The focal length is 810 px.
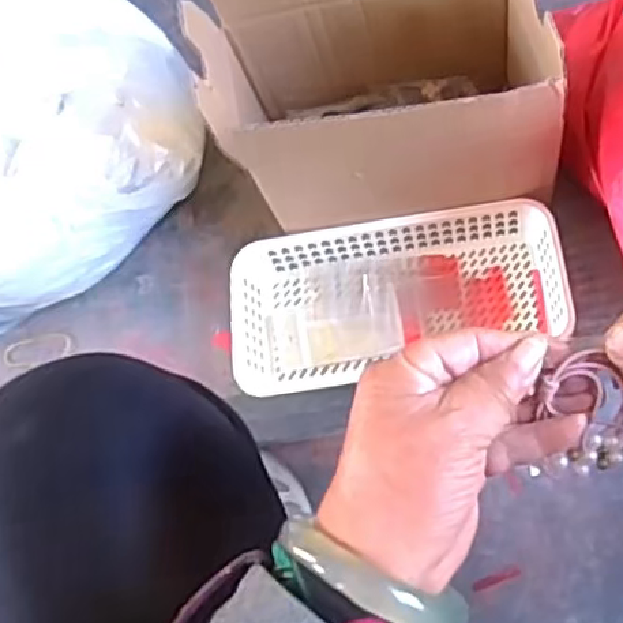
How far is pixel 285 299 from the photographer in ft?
2.331

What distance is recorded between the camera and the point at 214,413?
0.484 metres

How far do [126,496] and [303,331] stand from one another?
28.8 cm

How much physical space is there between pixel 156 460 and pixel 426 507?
18.8 centimetres

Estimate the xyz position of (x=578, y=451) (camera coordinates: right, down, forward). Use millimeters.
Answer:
(117, 61, 348)

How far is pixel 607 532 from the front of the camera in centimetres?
76.8

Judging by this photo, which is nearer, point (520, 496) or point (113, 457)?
point (113, 457)

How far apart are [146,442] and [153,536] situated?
4.5 cm

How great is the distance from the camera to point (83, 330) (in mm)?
742

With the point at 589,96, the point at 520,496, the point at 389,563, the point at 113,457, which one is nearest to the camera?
the point at 389,563

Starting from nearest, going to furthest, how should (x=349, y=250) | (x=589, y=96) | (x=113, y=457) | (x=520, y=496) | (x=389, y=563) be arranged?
(x=389, y=563), (x=113, y=457), (x=589, y=96), (x=349, y=250), (x=520, y=496)

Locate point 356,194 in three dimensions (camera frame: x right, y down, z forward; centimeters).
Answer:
(3.8, -9.7, 66.1)

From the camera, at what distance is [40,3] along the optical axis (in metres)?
0.714

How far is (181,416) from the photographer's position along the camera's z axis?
46.4 centimetres

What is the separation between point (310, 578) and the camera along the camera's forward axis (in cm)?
30.0

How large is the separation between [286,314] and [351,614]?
0.430 m

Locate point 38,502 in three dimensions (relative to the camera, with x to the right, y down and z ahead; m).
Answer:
(-0.120, 0.084, 0.412)

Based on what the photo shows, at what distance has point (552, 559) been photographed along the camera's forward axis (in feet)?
2.540

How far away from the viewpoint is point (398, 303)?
2.240ft

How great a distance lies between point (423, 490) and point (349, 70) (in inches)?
18.64

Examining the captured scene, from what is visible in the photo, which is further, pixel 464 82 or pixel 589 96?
pixel 464 82

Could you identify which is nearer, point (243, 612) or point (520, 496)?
point (243, 612)

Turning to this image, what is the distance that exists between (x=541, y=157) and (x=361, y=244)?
179mm
